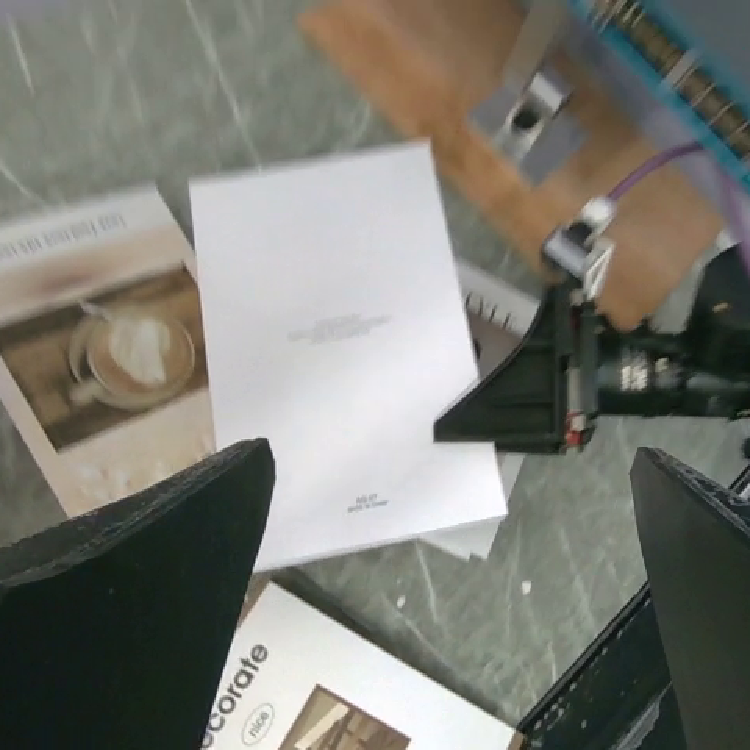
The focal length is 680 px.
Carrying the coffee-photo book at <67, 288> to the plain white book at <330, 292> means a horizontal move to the right in the frame.
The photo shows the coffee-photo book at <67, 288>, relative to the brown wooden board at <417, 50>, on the left.
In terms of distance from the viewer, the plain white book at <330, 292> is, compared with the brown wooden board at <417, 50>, closer.
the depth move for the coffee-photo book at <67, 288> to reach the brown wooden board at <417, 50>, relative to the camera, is farther
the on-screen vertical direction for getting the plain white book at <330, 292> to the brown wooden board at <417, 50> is up
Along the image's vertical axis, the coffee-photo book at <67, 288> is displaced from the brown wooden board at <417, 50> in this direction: down.
